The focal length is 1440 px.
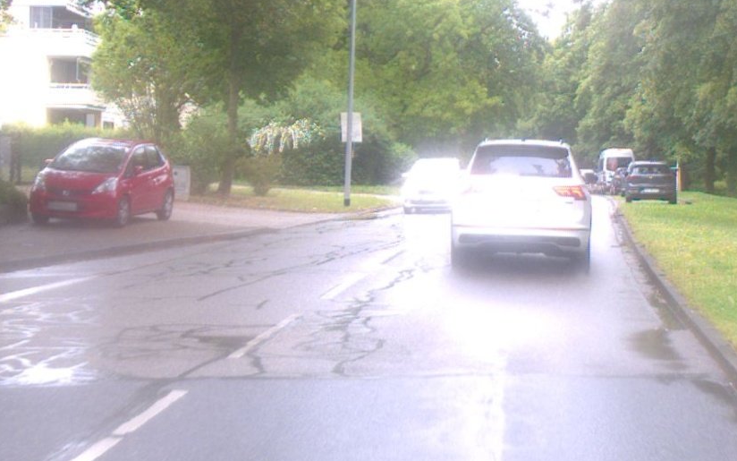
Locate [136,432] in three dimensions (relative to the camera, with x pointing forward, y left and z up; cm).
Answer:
(767, 120, -100)

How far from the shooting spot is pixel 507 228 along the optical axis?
57.6 ft

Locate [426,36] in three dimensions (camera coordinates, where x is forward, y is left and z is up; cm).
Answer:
(7557, -305, 975)

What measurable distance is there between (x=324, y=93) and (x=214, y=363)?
49029mm

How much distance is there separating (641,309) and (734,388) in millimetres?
4735

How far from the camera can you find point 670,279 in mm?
16060

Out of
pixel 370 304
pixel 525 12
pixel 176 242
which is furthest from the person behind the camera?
pixel 525 12

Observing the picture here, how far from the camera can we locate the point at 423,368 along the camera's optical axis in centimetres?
986

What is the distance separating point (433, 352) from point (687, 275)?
616 cm

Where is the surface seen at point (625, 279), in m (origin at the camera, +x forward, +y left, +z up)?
(17.27, -3.09, -0.56)

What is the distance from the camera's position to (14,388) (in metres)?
9.04

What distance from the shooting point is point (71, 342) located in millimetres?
11249

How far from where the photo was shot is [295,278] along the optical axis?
54.5ft

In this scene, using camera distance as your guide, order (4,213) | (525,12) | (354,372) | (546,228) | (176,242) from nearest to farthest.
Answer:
1. (354,372)
2. (546,228)
3. (176,242)
4. (4,213)
5. (525,12)

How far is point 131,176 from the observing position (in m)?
26.8

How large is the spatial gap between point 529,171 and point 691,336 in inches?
240

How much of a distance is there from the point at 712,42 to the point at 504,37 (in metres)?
38.6

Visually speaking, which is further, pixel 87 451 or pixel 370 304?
pixel 370 304

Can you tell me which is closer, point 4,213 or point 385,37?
point 4,213

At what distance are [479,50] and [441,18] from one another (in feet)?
10.8

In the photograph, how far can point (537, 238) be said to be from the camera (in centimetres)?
1748

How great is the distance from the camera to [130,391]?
28.8 ft
